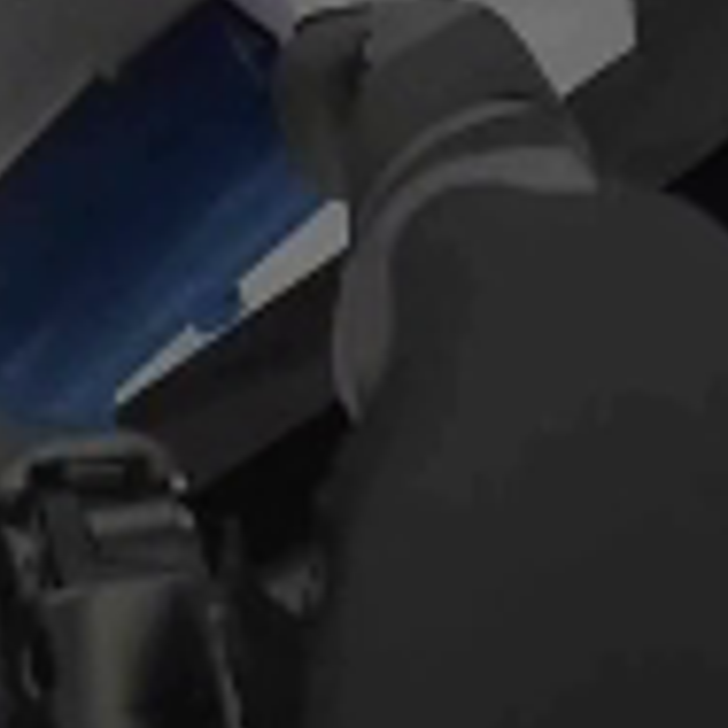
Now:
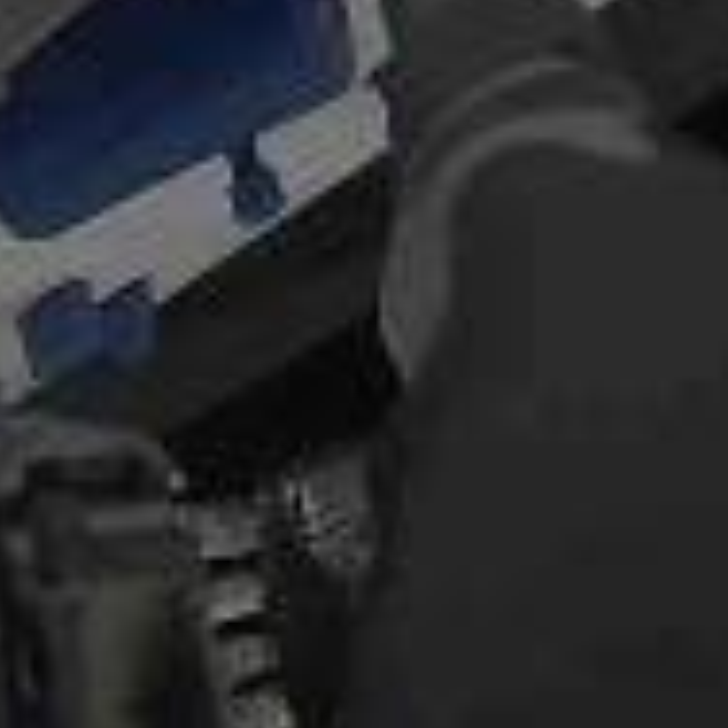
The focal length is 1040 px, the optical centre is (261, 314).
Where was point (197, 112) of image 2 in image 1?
[147, 227]
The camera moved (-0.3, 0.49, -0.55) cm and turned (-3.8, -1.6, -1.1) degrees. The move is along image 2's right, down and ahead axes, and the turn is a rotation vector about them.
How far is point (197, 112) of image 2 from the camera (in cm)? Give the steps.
Same point in image 1: (147, 227)
Lens distortion: too large to triangulate
Estimated depth ≈ 15.0 cm
